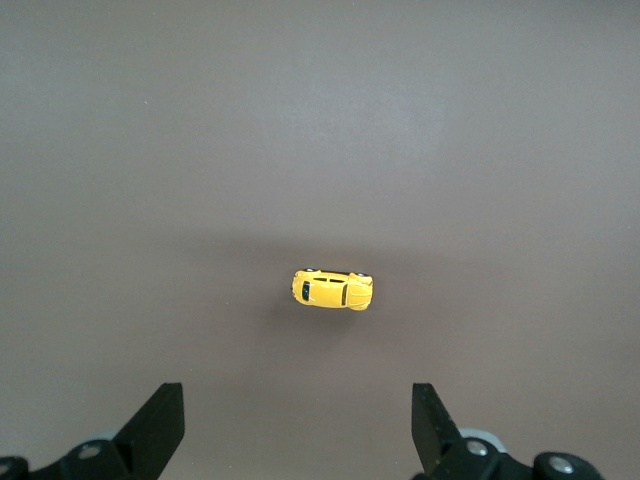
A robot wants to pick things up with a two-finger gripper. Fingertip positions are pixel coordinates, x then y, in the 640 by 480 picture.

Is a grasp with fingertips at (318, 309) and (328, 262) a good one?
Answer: Yes

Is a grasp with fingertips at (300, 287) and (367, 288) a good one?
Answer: No

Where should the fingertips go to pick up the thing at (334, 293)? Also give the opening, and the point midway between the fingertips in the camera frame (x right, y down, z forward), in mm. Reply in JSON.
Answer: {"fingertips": [[329, 309], [335, 265]], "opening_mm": 61, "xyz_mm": [12, 58, 520]}

